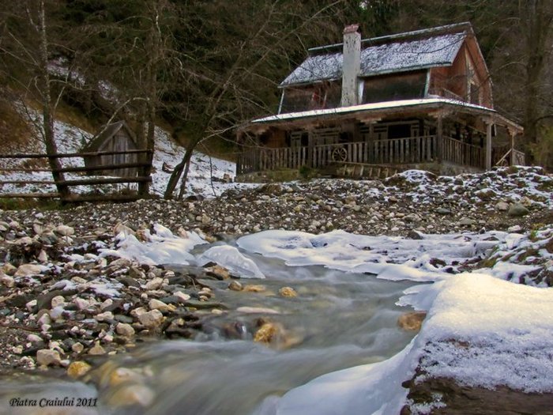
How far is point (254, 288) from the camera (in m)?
5.775
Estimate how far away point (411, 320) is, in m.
4.527
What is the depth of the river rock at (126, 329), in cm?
426.6
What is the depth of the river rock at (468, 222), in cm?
939.1
